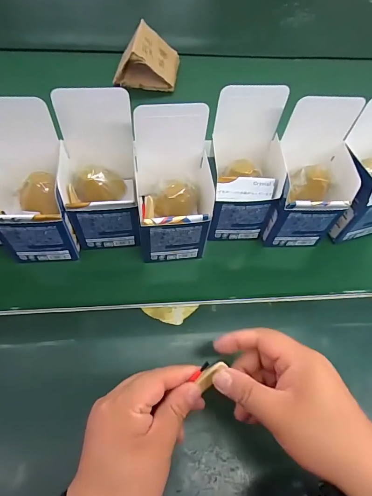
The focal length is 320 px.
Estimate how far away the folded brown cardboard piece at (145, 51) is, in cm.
60.2
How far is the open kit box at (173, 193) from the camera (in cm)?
39.1
